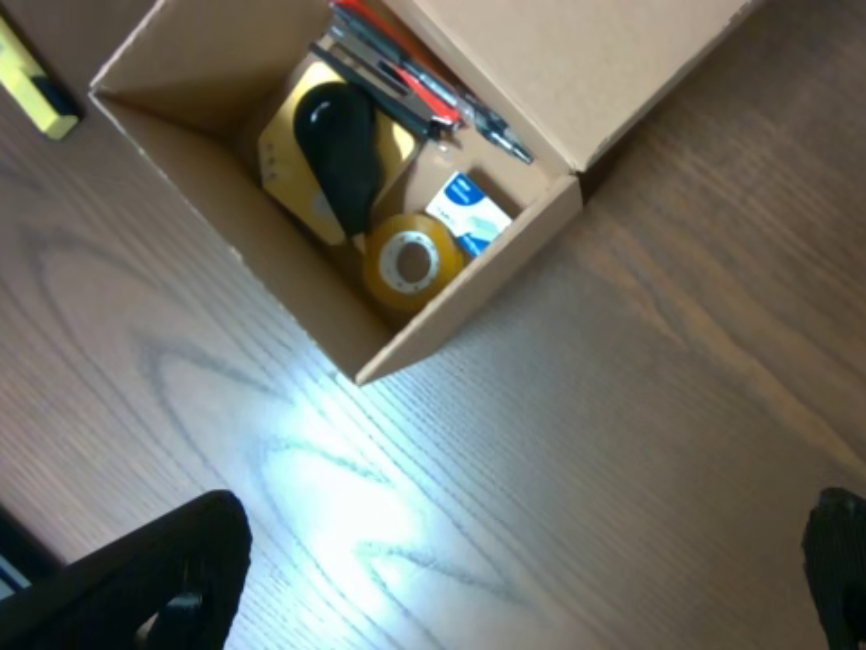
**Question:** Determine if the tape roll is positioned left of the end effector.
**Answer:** yes

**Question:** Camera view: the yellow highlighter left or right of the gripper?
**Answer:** left

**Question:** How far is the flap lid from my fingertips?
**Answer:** 19.9 cm

